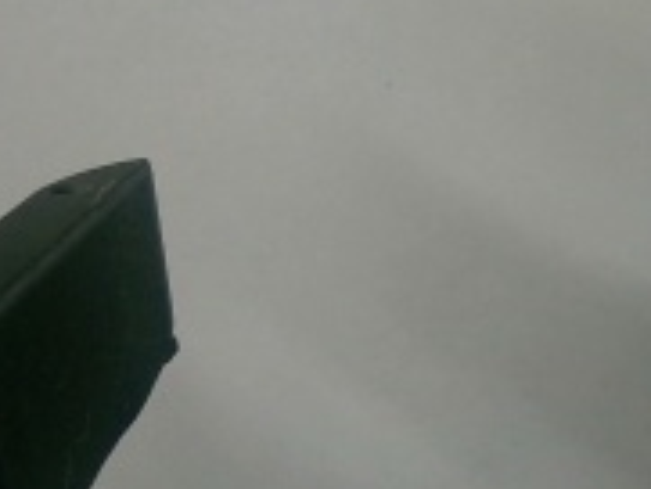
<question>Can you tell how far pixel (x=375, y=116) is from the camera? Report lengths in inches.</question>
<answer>About 6.4 inches</answer>
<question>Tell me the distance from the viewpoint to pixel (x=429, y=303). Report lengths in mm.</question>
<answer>About 140 millimeters</answer>
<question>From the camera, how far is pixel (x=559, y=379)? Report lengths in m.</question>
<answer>About 0.125 meters</answer>
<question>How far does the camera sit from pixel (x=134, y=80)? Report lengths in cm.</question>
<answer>About 18.9 centimeters</answer>
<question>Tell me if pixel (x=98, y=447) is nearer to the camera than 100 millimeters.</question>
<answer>Yes</answer>
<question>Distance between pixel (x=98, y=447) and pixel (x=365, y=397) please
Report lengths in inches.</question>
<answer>About 2.4 inches</answer>
